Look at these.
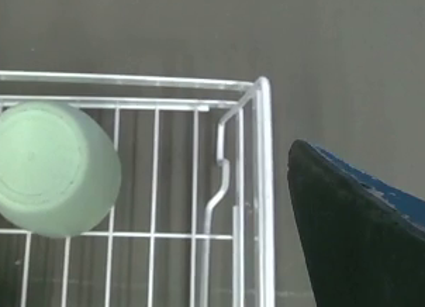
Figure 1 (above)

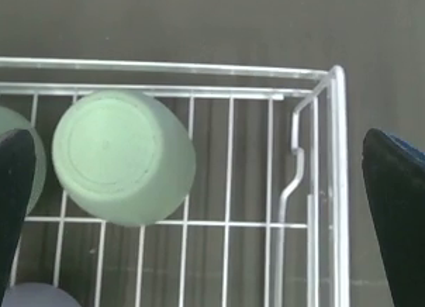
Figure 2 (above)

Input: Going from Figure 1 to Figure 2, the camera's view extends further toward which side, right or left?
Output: left
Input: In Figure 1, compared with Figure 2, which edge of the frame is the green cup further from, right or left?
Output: right
